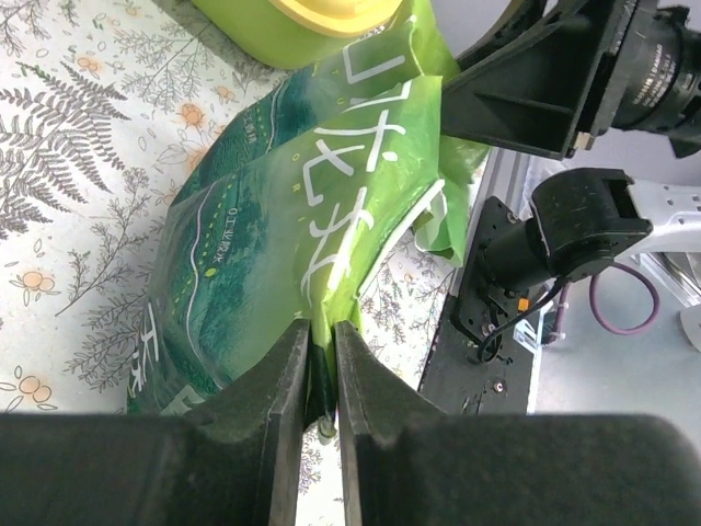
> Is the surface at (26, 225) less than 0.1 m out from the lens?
No.
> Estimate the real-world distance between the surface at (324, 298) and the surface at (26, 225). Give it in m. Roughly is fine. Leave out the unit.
0.23
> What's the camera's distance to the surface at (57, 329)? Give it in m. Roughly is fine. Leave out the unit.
0.26
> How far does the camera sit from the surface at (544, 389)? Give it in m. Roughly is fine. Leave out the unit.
0.48
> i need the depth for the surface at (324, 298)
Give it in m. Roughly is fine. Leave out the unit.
0.14
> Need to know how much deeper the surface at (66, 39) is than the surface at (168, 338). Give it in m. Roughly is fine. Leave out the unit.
0.14
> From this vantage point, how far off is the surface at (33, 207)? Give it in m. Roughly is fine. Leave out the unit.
0.28
